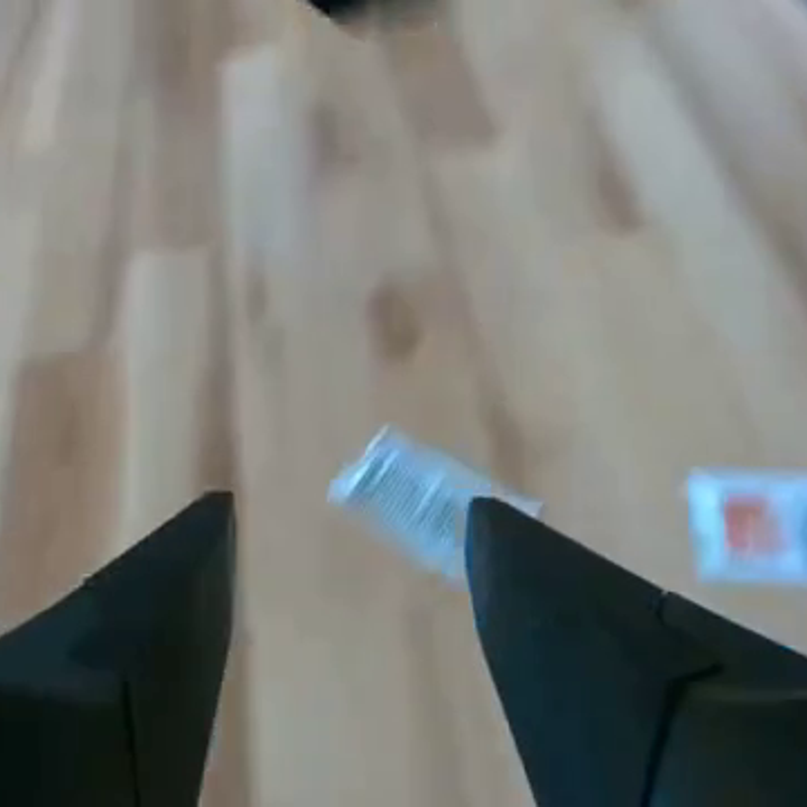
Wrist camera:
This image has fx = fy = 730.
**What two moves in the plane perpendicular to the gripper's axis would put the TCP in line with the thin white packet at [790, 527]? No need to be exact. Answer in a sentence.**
Move 15 cm right and 6 cm down.

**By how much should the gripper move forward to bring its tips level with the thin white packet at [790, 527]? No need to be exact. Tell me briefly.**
Still 11 cm.

